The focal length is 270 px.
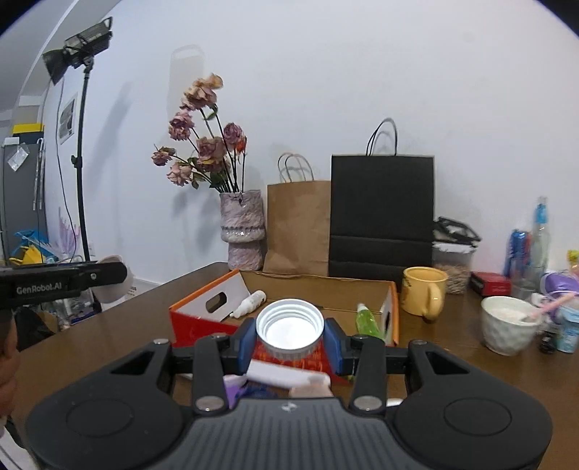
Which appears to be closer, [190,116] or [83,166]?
[190,116]

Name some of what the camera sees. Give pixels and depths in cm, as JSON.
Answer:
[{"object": "open orange-sided cardboard box", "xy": [392, 311], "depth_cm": 37.3}, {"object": "brown table", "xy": [456, 332], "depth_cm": 40.8}]

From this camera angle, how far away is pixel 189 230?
100.4 cm

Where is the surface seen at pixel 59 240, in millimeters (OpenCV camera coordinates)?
(-1988, -173, 1676)

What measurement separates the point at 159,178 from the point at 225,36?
64.9 cm

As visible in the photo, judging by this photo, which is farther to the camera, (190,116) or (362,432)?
(190,116)

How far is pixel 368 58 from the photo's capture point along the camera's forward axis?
59.0cm

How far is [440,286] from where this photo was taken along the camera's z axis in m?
0.459

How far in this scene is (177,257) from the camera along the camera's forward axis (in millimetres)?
1068

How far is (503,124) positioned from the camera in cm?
48.4

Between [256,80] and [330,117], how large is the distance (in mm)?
296

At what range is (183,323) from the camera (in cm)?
37.8

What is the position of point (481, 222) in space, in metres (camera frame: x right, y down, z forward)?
(0.518, -0.103, 0.591)

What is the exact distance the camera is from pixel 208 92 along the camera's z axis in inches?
19.69

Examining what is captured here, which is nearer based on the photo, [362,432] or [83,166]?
[362,432]

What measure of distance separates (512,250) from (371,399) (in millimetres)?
745

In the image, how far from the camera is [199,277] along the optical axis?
77.5 centimetres

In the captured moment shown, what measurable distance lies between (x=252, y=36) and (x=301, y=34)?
0.630 ft
